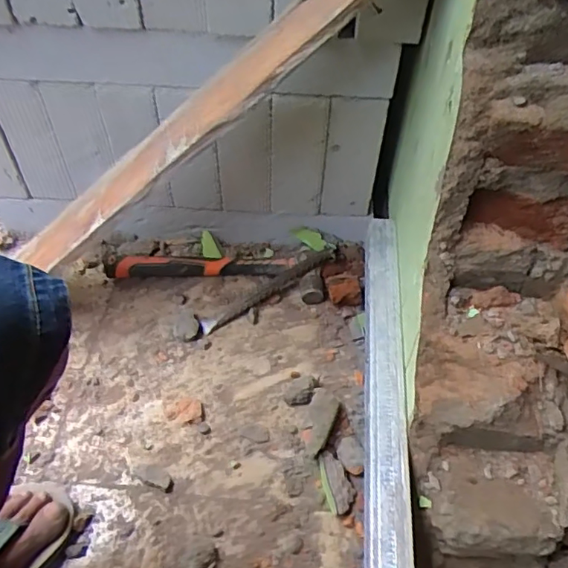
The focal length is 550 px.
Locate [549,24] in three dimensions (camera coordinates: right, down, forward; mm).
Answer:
(193, -189, 399)

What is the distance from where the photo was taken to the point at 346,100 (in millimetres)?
672

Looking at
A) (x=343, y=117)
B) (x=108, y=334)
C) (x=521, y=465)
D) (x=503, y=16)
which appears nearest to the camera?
(x=503, y=16)

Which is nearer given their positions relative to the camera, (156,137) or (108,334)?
(156,137)

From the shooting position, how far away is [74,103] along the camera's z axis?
69.5 cm

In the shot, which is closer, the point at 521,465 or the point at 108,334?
the point at 521,465

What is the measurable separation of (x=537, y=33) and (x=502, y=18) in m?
0.028

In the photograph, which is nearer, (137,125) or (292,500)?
(292,500)

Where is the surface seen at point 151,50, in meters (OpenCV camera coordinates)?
(-0.154, -0.271, 0.638)

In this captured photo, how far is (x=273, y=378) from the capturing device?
0.732m

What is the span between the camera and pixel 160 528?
0.611m

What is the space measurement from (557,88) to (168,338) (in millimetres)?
552

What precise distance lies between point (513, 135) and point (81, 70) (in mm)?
505

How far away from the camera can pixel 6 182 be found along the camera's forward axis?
2.640 feet

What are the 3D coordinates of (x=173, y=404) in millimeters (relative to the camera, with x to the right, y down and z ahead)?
(-141, 154, 703)

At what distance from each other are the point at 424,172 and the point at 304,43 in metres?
0.173

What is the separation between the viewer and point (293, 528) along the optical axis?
61.3 cm

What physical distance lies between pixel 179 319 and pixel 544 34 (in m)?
0.553

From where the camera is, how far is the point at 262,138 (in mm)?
703

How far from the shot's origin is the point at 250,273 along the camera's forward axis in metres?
0.824

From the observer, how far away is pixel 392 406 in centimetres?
53.2

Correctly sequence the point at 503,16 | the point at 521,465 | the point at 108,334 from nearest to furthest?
1. the point at 503,16
2. the point at 521,465
3. the point at 108,334

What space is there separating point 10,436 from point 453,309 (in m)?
0.374
